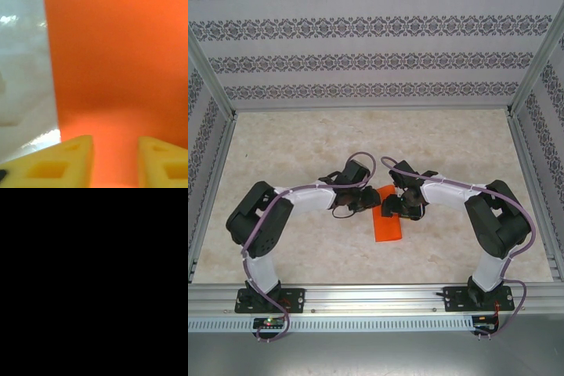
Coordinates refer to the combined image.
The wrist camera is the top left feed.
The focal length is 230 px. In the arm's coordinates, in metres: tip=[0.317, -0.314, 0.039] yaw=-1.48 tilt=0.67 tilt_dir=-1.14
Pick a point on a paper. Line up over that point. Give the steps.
Paper: pixel (136, 55)
Where the gripper would land: (103, 136)
Error right in the image: about 0.011 m
Error up in the image: about 0.036 m
Image right, in the arm's axes = (cos(yaw), sin(yaw)) = (cos(-1.48), sin(-1.48)) = (0.091, -0.996)
Image up, in the arm's axes = (-sin(yaw), cos(yaw)) = (0.996, 0.091)
Move = error right * image right + error up * image up = 0.011 * (0.091, -0.996) + 0.036 * (0.996, 0.091) = (0.037, -0.008) m
New position = tip + move = (0.317, -0.314) + (0.037, -0.008) = (0.354, -0.322) m
Distance to move = sqrt(0.037^2 + (-0.008)^2) = 0.038 m
Lined up before moving (within 0.02 m)? 0.038 >= 0.02, so no
